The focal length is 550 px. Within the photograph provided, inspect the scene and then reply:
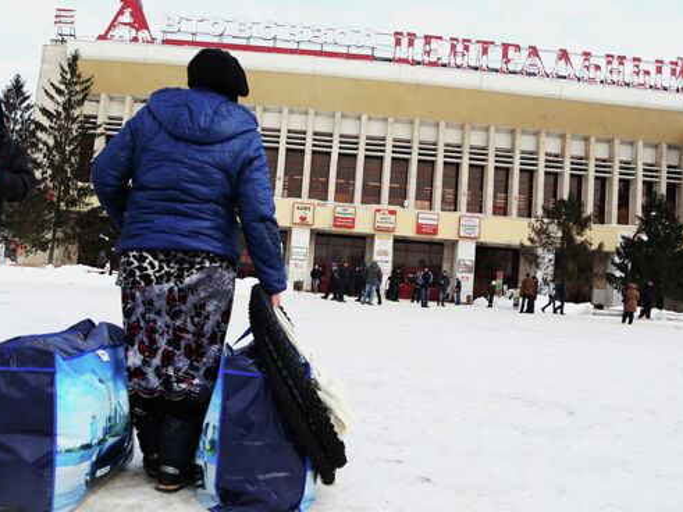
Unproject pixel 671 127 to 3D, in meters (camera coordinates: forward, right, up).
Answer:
(34.22, 20.21, 7.90)

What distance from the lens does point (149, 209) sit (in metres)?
1.97

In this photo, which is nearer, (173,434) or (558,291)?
(173,434)

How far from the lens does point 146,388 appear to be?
1931 millimetres

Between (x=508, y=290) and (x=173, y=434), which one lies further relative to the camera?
(x=508, y=290)

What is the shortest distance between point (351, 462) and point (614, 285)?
27726mm

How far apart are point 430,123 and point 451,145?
74.8 inches

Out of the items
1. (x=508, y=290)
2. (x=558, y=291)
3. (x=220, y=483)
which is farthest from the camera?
(x=508, y=290)

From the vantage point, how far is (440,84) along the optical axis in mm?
32212

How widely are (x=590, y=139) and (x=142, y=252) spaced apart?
37.1 metres

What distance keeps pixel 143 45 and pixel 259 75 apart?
22.5ft

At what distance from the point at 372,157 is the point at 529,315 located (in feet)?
57.4

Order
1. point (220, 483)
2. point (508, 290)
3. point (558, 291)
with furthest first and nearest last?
point (508, 290), point (558, 291), point (220, 483)

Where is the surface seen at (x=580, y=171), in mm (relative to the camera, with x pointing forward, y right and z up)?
(34465, 14827, 5222)

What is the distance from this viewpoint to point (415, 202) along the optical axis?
33.8m

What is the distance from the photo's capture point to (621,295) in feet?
99.4

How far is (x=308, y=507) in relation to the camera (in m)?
1.81

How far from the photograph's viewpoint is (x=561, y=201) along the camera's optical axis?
2516cm

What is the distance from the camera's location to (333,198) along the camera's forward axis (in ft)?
108

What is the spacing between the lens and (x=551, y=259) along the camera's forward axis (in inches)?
999

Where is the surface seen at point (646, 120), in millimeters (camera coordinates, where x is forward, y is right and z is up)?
(33740, 18432, 8215)

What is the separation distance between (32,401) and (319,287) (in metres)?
29.4
